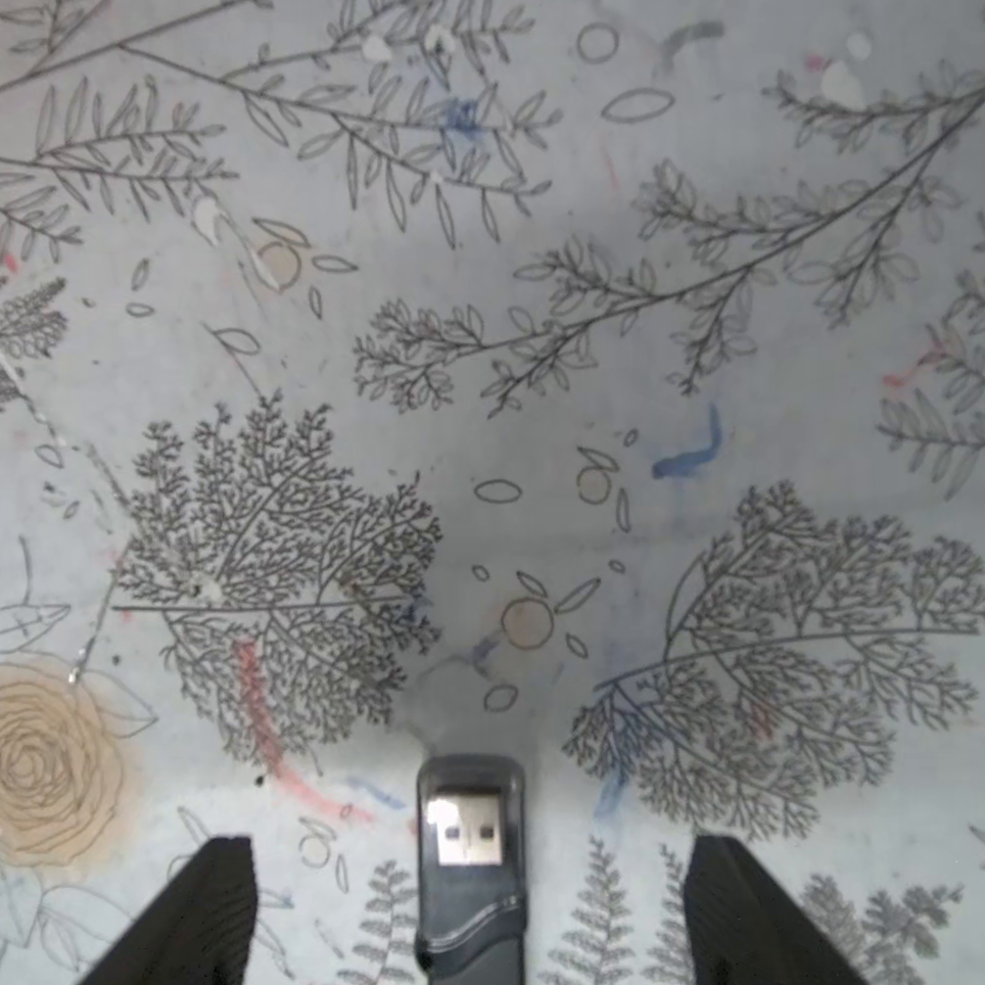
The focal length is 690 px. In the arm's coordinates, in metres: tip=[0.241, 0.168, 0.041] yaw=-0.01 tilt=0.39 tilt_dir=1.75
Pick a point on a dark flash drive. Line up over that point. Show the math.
Dark flash drive: at (469, 786)
Where the gripper would land: (484, 780)
Offset right in the image ≈ -0.002 m
Offset up in the image ≈ -0.001 m
Image right, in the arm's axes = (cos(yaw), sin(yaw)) = (cos(-0.01), sin(-0.01)) = (1.000, -0.010)
Image up, in the arm's axes = (-sin(yaw), cos(yaw)) = (0.010, 1.000)
Move = offset right × image right + offset up × image up = -0.002 × (1.000, -0.010) + (-0.001) × (0.010, 1.000) = (-0.002, -0.001) m
Target = tip + move = (0.241, 0.168) + (-0.002, -0.001) = (0.239, 0.167) m
Length of the move = √((-0.002)² + (-0.001)²) = 0.002 m
Lined up before the move (within 0.02 m)? 0.002 < 0.02, so yes
